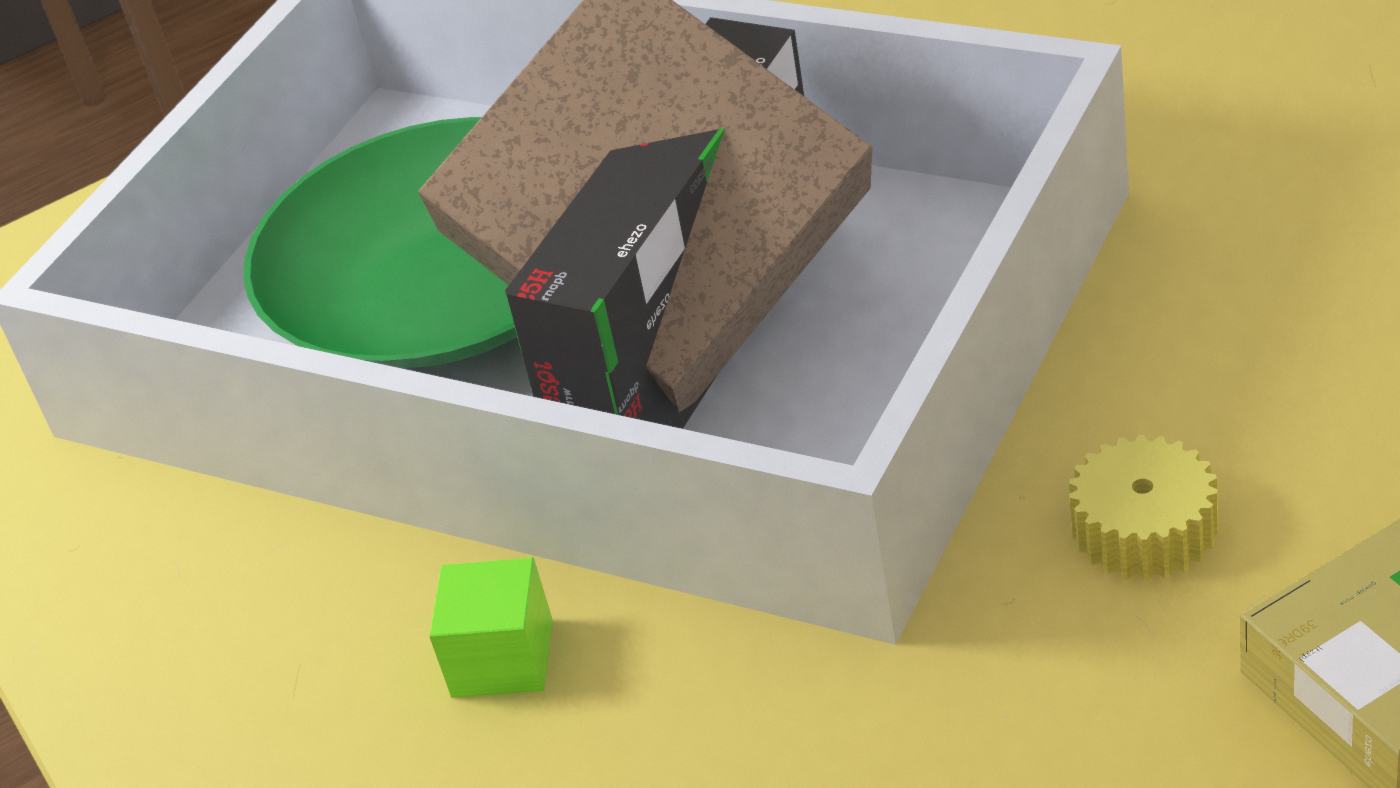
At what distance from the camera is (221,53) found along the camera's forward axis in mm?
2820

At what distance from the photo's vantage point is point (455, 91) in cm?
112.0

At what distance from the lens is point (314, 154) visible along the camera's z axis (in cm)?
110.5

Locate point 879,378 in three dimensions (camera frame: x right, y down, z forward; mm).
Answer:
(70, -6, 934)

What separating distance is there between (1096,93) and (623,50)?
18.5cm

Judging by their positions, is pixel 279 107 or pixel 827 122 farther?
pixel 279 107

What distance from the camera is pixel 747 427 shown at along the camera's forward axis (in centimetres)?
92.6

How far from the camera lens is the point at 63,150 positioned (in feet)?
8.933

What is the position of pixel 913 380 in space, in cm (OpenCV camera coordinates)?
(7.4, -0.5, 82.4)

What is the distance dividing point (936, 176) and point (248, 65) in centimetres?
30.5

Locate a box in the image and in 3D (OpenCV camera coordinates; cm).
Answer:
[644, 98], at (-2.1, -11.3, 91.2)

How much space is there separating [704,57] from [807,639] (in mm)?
230

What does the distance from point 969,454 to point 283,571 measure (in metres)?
0.266

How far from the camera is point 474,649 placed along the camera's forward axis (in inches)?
32.80

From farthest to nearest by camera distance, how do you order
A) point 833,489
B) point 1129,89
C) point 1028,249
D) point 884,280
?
point 1129,89
point 884,280
point 1028,249
point 833,489

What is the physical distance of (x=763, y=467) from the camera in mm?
804

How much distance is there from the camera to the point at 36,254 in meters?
0.963

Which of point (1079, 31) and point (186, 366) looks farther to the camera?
point (1079, 31)
